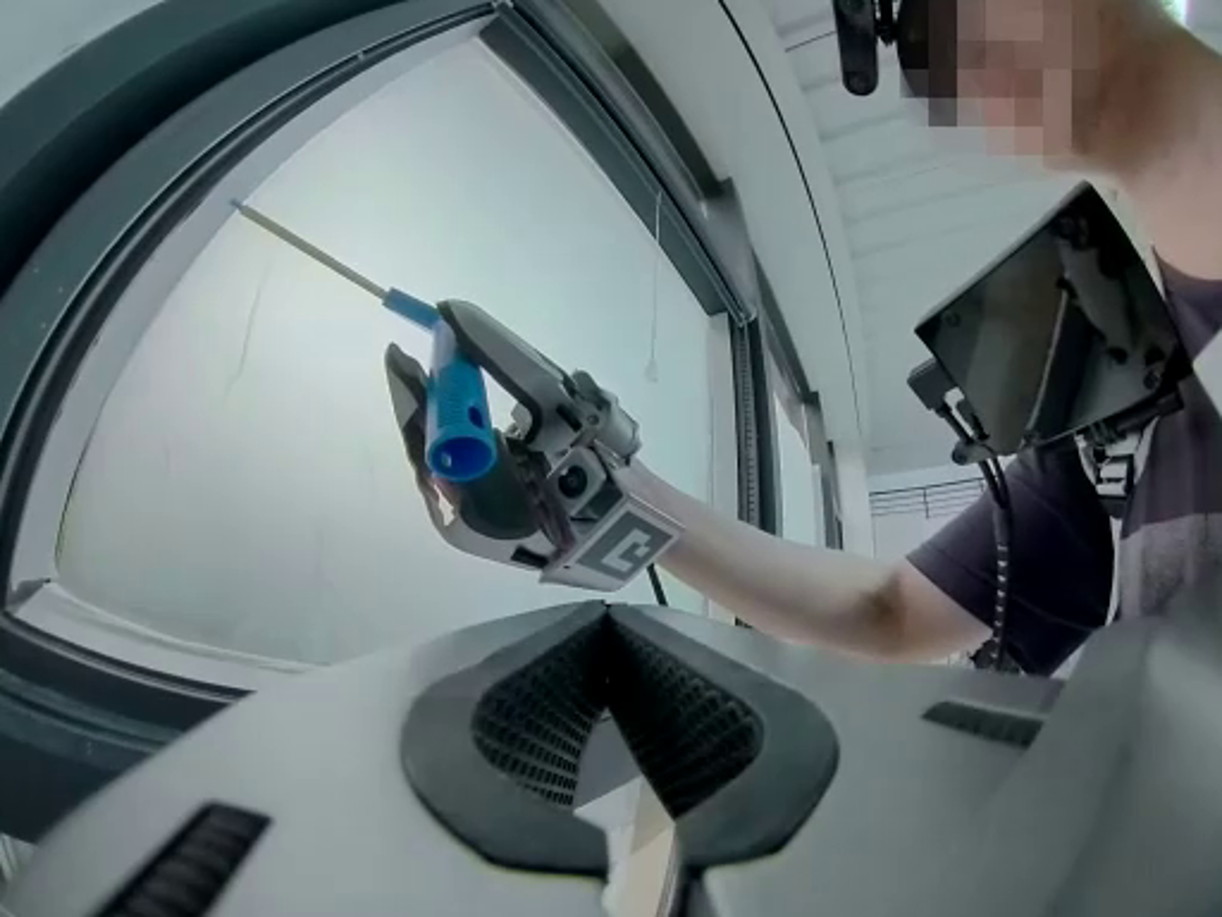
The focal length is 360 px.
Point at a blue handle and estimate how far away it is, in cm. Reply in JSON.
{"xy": [461, 440], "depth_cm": 15.7}
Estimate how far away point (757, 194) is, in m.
1.215
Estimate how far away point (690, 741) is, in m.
0.067
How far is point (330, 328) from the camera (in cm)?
22.7
